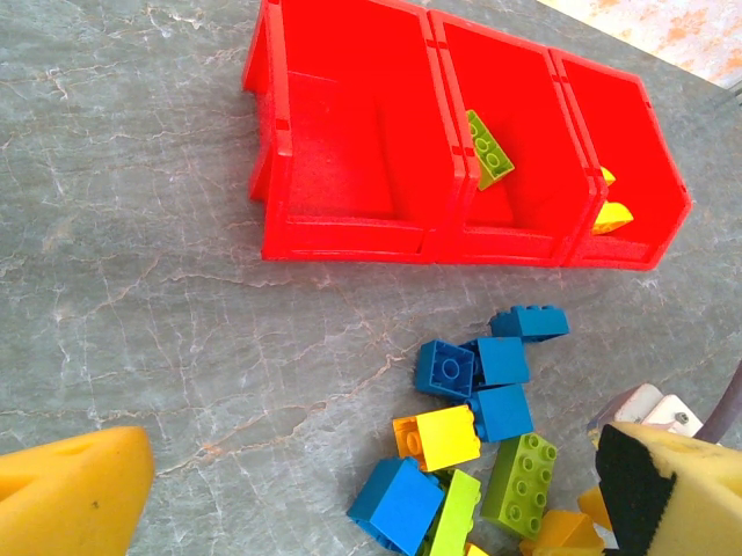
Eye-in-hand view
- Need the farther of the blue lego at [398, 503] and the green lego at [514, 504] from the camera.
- the green lego
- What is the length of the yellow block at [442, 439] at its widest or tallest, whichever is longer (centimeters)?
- 4.8 centimetres
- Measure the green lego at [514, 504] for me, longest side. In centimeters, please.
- 6.3 centimetres
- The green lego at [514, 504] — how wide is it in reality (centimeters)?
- 3.7 centimetres
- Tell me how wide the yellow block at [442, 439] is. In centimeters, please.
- 3.1 centimetres
